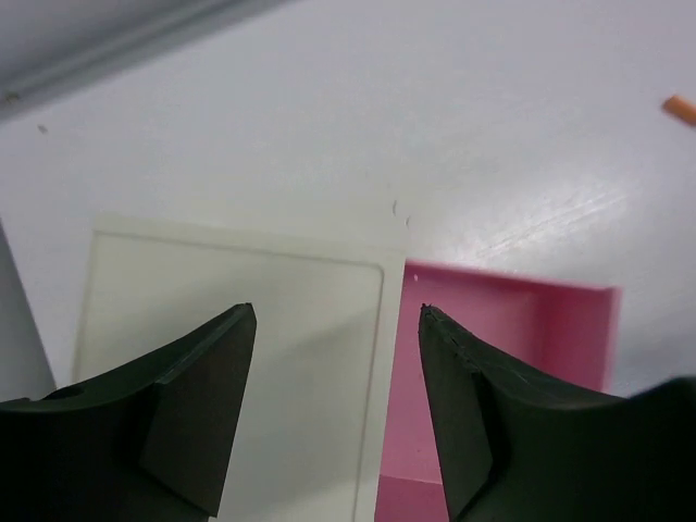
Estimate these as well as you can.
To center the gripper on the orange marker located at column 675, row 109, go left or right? Right
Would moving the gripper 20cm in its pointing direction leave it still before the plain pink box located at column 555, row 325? No
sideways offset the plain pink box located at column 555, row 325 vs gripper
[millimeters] 140mm to the right
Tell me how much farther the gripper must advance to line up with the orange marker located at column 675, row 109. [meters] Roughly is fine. 0.26m
